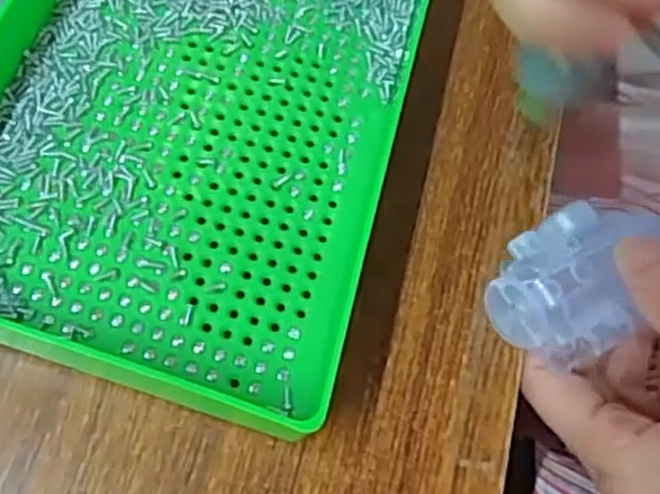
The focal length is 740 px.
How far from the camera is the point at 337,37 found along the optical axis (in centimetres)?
29.2

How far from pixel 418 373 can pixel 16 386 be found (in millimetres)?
134

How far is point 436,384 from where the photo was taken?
0.260m

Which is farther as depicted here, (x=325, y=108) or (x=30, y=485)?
(x=325, y=108)

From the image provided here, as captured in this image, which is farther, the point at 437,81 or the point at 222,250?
the point at 437,81

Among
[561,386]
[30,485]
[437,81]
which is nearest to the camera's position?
[30,485]

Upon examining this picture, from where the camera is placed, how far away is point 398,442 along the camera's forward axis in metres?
0.251

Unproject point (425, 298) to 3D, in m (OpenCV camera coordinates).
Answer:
(0.033, 0.018, 0.271)

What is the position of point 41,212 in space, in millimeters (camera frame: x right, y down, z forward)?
(-101, -12, 247)

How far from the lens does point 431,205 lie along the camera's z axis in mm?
285

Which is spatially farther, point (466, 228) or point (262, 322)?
point (466, 228)

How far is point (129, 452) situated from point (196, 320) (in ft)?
0.151

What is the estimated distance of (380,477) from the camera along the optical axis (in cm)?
24.6

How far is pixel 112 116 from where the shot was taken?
265 millimetres

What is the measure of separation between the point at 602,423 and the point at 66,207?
18.6cm

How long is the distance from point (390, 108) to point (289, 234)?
66mm

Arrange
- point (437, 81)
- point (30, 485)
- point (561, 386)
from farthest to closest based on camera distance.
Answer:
point (437, 81) → point (561, 386) → point (30, 485)

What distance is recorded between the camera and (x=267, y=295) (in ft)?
0.821

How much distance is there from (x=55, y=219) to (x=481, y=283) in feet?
0.501

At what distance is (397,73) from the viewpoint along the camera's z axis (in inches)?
11.32

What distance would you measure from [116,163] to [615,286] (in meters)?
0.172

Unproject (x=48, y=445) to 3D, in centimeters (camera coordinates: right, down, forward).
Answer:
(-8.9, 6.2, 23.2)

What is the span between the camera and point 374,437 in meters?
0.251
